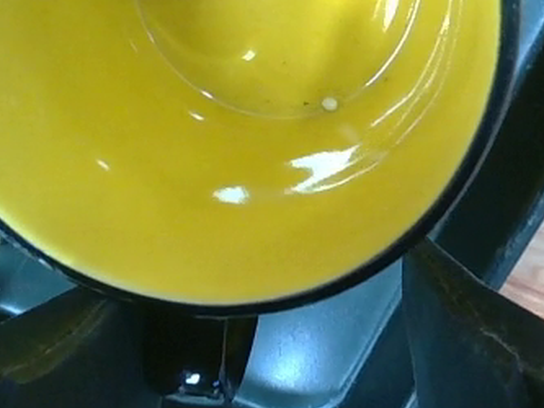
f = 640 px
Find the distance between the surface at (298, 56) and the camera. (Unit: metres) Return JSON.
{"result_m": 0.131}
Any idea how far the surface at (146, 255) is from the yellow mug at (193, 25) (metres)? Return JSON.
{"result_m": 0.053}
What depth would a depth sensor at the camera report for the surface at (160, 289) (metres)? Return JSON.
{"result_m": 0.101}
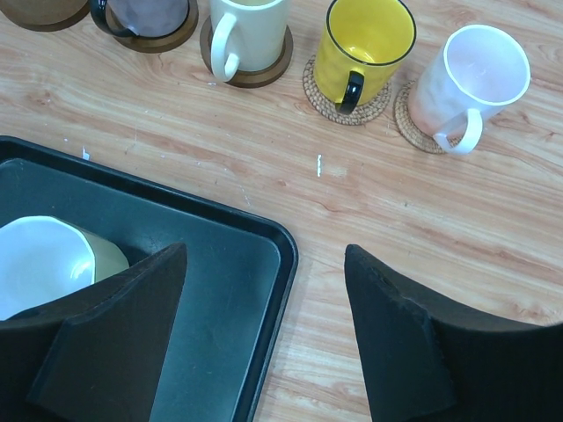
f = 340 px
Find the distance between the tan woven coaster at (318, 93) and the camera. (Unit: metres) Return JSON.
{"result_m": 0.400}
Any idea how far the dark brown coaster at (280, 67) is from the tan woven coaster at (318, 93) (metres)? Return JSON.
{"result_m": 0.053}
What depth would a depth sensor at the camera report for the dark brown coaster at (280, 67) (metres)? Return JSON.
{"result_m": 0.396}
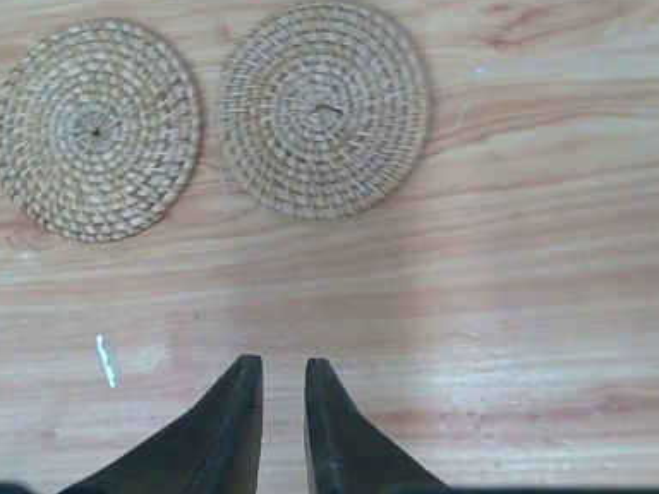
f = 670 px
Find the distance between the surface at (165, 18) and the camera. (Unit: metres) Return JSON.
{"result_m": 0.323}
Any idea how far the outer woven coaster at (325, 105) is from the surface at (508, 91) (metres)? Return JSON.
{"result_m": 0.080}
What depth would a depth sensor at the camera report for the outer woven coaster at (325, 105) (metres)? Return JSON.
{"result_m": 0.303}
